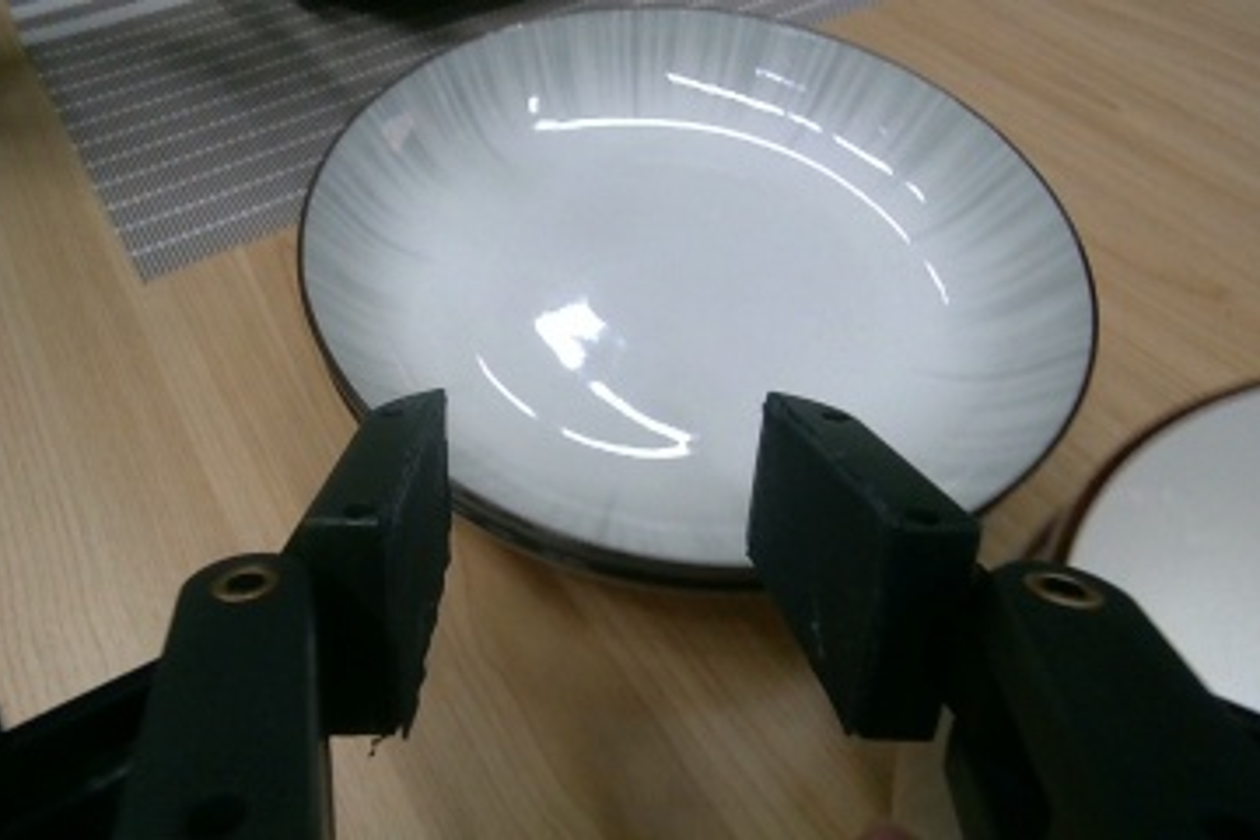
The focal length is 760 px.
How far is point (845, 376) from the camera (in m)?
0.186
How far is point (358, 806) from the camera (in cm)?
14.3
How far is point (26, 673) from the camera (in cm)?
15.7
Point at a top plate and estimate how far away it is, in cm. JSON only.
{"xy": [666, 215], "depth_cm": 22.2}
